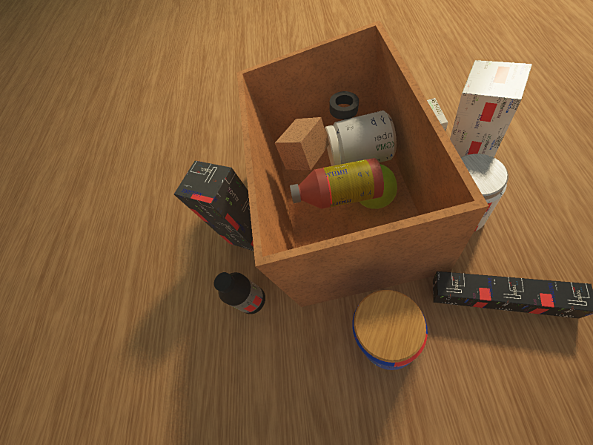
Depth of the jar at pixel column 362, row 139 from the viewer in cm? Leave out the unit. 50.6
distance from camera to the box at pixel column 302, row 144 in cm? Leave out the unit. 46.4
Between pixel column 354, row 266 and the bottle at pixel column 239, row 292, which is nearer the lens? pixel column 354, row 266
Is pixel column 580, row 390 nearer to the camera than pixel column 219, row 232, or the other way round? pixel column 580, row 390
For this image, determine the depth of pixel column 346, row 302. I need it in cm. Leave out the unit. 51.8
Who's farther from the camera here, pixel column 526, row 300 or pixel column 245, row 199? pixel column 245, row 199
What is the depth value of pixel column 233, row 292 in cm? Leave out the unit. 47.2
